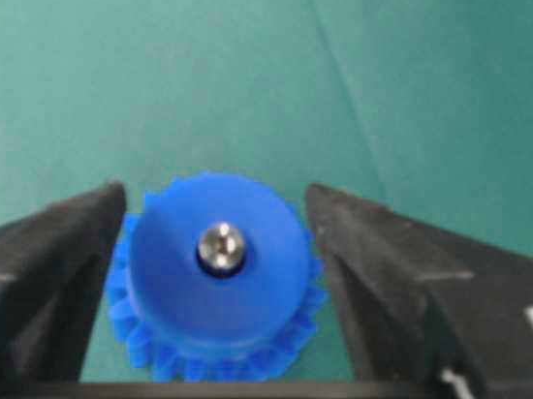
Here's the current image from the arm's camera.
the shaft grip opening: 0.5 inches
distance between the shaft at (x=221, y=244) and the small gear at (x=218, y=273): 0.3 inches
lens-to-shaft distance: 6.4 inches
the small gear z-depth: 6.4 inches
